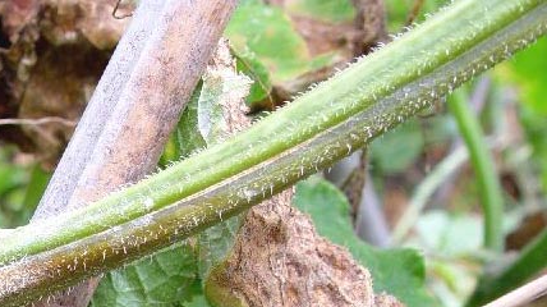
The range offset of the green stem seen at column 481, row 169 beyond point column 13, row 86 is 0.060 m.
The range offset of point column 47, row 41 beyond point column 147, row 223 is 0.060 m.
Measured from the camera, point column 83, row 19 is 0.237 m away.
